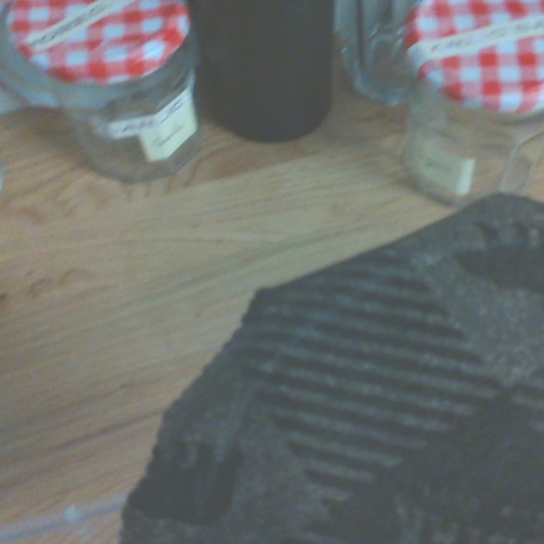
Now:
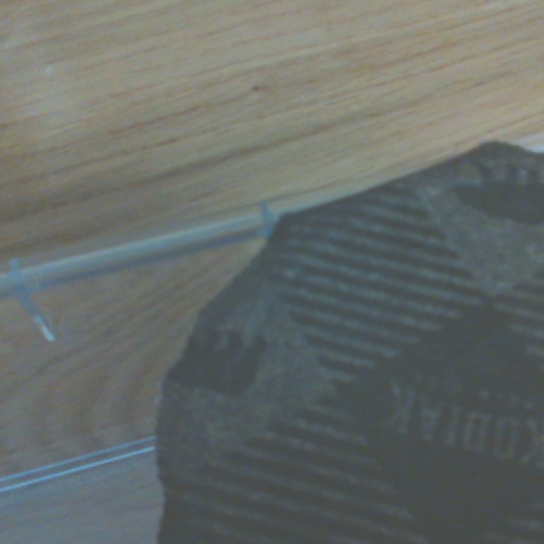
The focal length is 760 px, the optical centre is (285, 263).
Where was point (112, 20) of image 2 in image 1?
[34, 347]
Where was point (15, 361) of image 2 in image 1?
out of view
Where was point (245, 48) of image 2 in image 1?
[115, 363]
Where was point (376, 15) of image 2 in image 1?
[199, 338]
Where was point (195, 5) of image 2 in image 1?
[87, 335]
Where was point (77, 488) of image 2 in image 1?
out of view
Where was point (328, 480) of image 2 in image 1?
out of view
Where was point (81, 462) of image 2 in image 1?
out of view
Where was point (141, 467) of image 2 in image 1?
out of view
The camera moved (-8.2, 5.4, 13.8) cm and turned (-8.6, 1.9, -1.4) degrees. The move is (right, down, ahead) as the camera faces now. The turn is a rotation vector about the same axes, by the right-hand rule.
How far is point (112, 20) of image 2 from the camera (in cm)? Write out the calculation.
Match in image 1: (34, 347)
Lens distortion: small
Corrected for the turn = (34, 347) rotated by (8.6, -1.9, 1.4) degrees = (6, 226)
Shift in y = 226 - 20 = 206 px
Pixels from centre = 226 - 263 = -37 px
Depth = (focal length × move down - pixels from centre × move ahead) / shift = (760 × 5.4 - (-37) × 13.8) / 206 = (4104 - (-510.6)) / 206 = 4614.6 / 206 = 22.4 cm
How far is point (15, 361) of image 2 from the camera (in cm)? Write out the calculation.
Match in image 1: out of view, so can't triangulate
Depth by eye ≈ 18.9 cm
